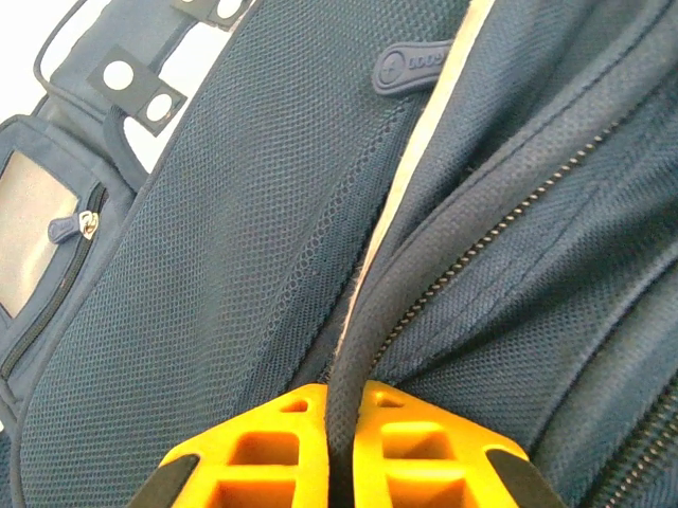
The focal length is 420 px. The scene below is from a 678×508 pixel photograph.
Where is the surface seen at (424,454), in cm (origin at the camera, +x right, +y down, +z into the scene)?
(1.6, 3.5, 7.2)

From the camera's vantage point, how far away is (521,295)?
0.285ft

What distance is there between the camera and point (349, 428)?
0.068 meters

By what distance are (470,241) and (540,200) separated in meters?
0.017

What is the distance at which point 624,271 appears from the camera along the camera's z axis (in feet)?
0.287

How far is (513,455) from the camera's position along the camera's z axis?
61mm

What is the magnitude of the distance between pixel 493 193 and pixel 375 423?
0.157 feet

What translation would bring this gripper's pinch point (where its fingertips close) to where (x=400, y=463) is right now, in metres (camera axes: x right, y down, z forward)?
(0.008, -0.004, -0.033)

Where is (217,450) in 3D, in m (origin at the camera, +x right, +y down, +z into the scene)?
(-0.018, 0.031, 0.065)

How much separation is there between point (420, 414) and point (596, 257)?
5.0 cm

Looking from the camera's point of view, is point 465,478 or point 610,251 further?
point 610,251

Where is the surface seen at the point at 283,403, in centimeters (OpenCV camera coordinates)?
(-1.0, 2.9, 8.0)

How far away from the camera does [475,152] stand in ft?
0.298

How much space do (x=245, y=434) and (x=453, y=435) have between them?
3.4 cm

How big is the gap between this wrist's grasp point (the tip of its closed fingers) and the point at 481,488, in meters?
0.043

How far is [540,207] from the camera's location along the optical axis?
0.274ft

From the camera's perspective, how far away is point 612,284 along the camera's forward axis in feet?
0.288

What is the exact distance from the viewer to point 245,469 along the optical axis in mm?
60

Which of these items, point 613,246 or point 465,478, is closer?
point 465,478

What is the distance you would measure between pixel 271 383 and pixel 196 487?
0.054 meters

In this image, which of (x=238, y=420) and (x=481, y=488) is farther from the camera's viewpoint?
(x=238, y=420)

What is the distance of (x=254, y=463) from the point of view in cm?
7.2

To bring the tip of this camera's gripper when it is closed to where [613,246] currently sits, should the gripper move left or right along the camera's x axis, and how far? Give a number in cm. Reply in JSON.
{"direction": "right", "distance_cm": 5.6}
